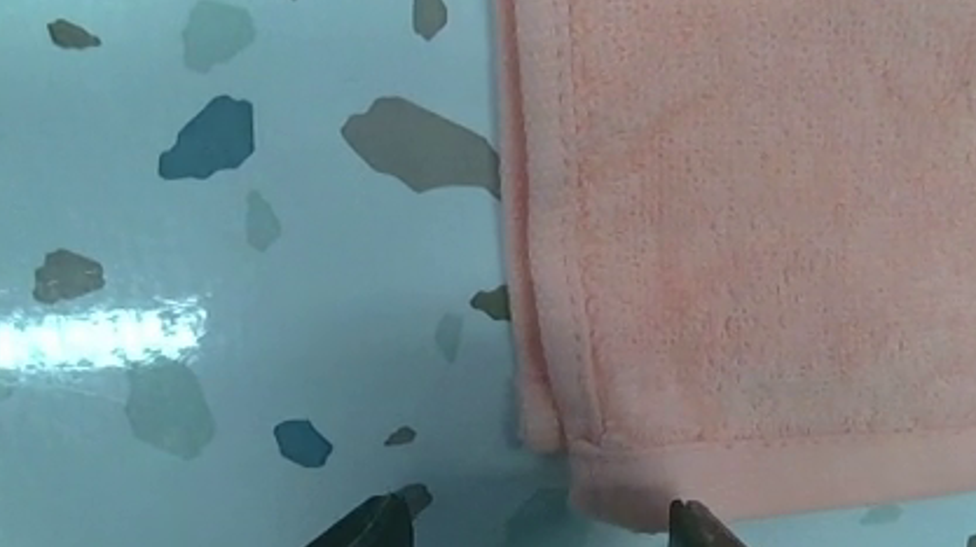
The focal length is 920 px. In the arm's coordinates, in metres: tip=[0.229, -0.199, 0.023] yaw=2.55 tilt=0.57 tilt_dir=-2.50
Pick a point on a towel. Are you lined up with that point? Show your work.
Towel: pixel (899, 150)
Where the gripper would land: (522, 483)
Error right in the picture ≈ 0.065 m
Error up in the picture ≈ 0.057 m
Picture right, in the arm's axes = (cos(yaw), sin(yaw)) = (cos(2.55), sin(2.55)) = (-0.830, 0.558)
Picture up, in the arm's axes = (-sin(yaw), cos(yaw)) = (-0.558, -0.830)
Move = error right * picture right + error up * picture up = 0.065 * (-0.830, 0.558) + 0.057 * (-0.558, -0.830) = (-0.086, -0.011) m
New position = tip + move = (0.229, -0.199) + (-0.086, -0.011) = (0.143, -0.210) m
Distance to move = sqrt((-0.086)^2 + (-0.011)^2) = 0.087 m
Lined up (within 0.02 m)? 0.087 >= 0.02, so no
